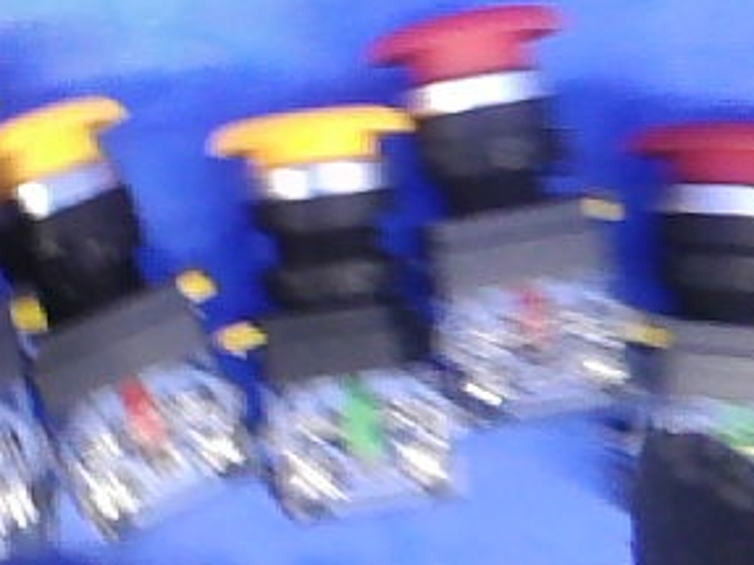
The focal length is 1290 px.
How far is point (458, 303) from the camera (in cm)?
24.3
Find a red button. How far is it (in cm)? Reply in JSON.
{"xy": [479, 40], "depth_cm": 24.6}
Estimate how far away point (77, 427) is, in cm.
23.3
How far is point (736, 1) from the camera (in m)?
0.279
